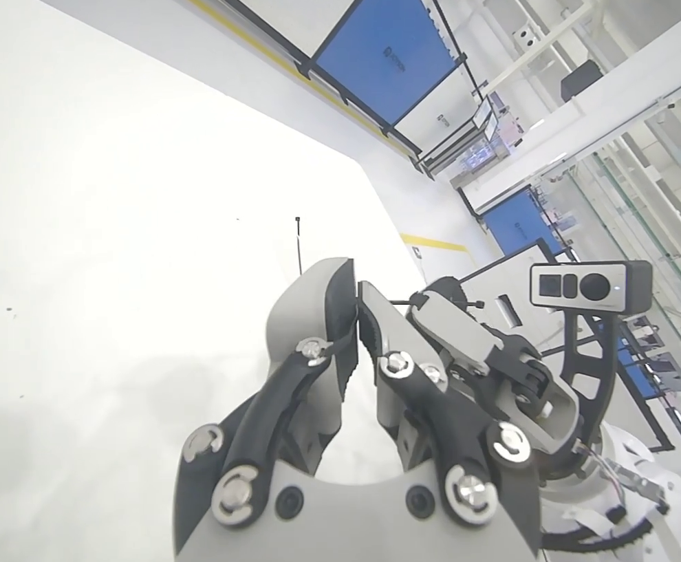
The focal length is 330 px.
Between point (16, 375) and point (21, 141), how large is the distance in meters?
0.169

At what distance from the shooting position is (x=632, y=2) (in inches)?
126.02

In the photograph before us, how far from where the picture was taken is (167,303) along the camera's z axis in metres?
0.249

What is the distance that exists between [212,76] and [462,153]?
2.973 meters

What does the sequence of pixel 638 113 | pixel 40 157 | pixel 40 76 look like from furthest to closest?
pixel 638 113
pixel 40 76
pixel 40 157

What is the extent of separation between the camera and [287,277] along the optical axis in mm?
363

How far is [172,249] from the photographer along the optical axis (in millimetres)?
274

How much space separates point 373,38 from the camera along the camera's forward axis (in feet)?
7.269

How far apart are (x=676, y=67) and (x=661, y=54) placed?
0.185 m

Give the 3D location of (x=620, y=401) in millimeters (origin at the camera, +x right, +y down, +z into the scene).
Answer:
(866, 370, 895)

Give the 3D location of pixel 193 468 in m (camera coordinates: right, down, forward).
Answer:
(-0.034, 0.044, 0.074)

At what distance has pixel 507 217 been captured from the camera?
4125 millimetres

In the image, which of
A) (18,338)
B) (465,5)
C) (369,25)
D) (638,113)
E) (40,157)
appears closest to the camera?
(18,338)

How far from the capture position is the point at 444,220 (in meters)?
3.286

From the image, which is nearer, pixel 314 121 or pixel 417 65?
pixel 314 121

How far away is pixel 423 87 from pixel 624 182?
3.446 m

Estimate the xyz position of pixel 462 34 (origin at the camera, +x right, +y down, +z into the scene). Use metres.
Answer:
(1.827, -3.691, 4.492)

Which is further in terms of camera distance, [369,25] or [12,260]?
[369,25]

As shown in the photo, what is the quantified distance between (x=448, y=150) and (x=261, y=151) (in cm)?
341.7

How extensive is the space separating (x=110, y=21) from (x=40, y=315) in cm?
167.1

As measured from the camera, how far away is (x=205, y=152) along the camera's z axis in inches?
14.30

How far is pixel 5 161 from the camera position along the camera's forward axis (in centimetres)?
21.7

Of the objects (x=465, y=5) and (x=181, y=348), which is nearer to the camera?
(x=181, y=348)
